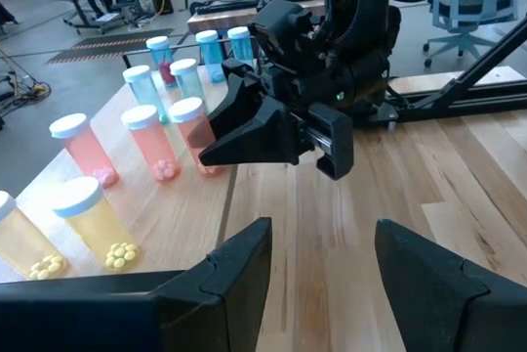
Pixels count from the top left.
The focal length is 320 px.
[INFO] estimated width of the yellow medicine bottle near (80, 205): 0.9 inches
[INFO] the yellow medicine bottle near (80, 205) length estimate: 2.5 inches
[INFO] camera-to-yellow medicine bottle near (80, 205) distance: 6.7 inches
